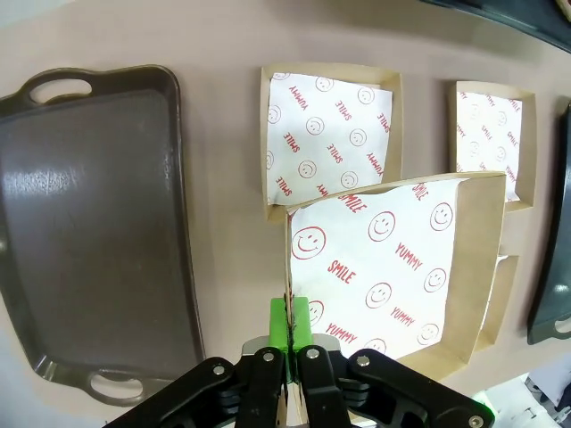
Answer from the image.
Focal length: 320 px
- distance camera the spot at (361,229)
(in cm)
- Roughly 15.2 cm.
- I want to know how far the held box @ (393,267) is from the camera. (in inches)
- Roughly 6.4 in.
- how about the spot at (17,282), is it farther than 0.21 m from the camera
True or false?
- True.
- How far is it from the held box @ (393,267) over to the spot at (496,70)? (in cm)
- Roughly 31.6 cm.
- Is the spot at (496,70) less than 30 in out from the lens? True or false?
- True.
